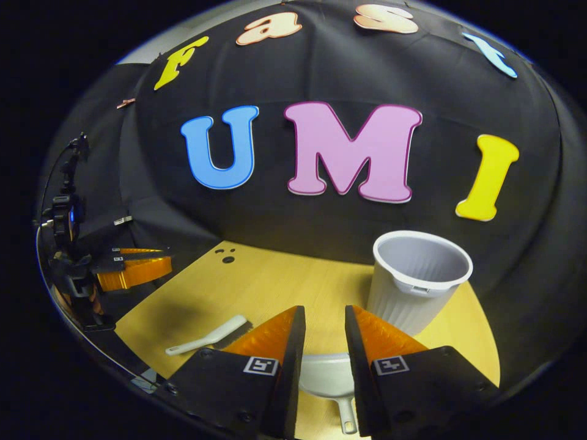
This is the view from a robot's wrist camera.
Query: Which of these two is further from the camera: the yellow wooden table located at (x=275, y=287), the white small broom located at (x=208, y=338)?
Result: the yellow wooden table
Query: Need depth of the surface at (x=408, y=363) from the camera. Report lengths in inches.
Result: 2.1 inches
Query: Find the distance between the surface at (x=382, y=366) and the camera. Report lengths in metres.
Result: 0.056 metres
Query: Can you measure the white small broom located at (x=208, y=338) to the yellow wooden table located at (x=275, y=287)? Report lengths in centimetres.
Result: 32.1 centimetres
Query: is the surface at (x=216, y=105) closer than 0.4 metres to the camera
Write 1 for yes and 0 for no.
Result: 0
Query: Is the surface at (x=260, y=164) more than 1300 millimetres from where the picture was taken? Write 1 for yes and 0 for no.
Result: 0
